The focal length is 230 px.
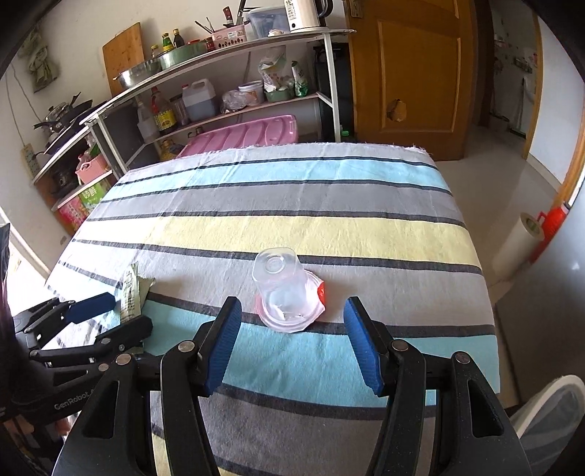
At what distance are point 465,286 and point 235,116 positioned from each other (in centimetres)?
119.5

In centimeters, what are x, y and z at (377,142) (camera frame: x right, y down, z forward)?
(43.9, -52.8, 99.6)

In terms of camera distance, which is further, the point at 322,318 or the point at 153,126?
the point at 153,126

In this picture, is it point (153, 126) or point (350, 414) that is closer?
point (350, 414)

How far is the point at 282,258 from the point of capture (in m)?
0.12

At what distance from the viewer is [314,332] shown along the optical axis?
0.431 ft

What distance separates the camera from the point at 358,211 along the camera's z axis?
192 mm

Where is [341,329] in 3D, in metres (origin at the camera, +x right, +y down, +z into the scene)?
(0.031, 0.051, 0.129)

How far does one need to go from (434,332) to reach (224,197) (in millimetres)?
235

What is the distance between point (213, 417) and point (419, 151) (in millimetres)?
356

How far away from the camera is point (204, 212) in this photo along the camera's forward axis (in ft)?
0.75

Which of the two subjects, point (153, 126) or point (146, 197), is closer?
point (146, 197)

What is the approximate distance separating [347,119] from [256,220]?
99.7 centimetres

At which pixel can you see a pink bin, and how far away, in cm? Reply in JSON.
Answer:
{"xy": [241, 135], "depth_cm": 85.1}

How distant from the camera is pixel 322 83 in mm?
897

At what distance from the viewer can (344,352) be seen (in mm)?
120

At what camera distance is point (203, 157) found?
1.058 ft

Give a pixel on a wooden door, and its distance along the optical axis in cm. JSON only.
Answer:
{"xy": [413, 73], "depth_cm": 70.7}

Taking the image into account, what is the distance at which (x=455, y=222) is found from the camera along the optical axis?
166 mm

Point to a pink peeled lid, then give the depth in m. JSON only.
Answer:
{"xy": [315, 298], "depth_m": 0.140}

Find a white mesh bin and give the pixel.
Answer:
(548, 421)
